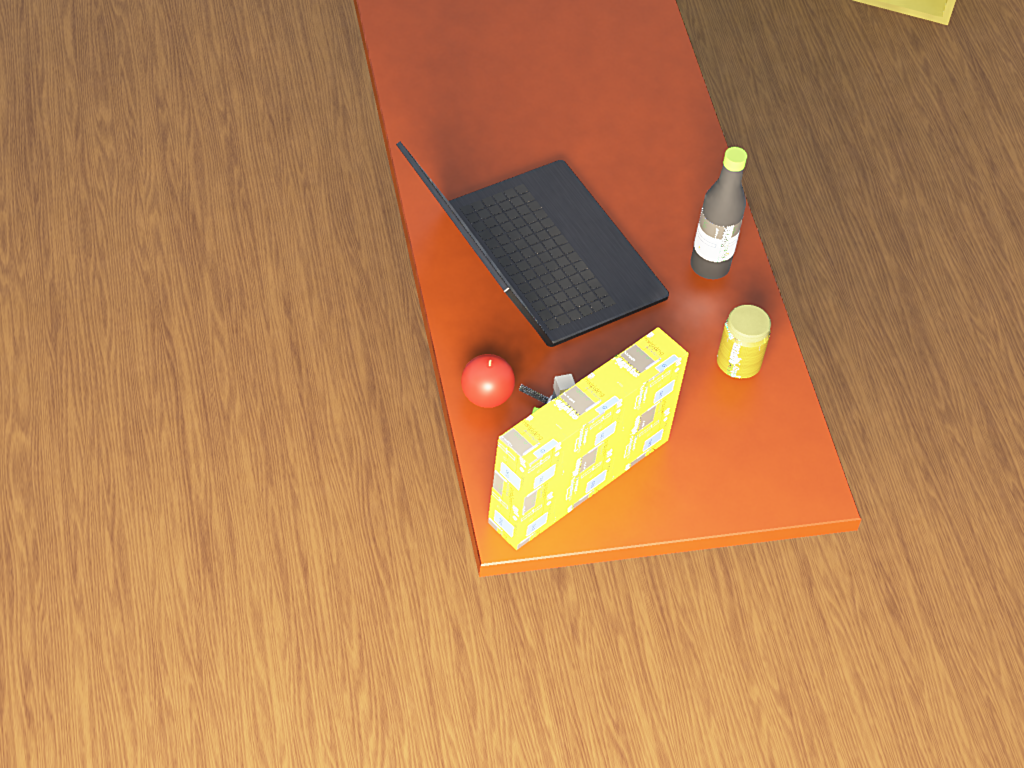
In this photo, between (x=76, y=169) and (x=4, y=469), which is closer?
(x=4, y=469)

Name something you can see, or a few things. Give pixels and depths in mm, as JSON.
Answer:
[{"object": "box", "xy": [585, 437], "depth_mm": 2616}, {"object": "laptop", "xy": [552, 250], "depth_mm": 3011}]

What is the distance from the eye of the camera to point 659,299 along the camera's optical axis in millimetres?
2972

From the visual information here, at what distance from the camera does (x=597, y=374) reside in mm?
2642

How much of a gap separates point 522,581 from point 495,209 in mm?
779

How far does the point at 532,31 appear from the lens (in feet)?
10.881

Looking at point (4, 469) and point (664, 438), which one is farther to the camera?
point (4, 469)

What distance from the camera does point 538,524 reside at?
2694 millimetres

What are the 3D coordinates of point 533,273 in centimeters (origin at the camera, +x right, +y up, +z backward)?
(3.1, 16.1, -298.0)

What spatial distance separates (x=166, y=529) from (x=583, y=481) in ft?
3.605

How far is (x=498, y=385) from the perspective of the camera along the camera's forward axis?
2.792m

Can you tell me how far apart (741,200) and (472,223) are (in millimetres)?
405

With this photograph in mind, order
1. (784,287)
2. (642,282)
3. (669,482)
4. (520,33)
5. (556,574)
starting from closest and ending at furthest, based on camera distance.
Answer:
1. (669,482)
2. (642,282)
3. (520,33)
4. (556,574)
5. (784,287)

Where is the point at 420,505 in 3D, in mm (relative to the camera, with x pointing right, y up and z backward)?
(-162, -215, -3624)

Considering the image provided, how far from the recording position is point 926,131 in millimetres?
4312

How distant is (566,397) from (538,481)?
4.47 inches

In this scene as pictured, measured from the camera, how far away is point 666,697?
342.6cm

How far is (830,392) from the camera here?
3.857 meters
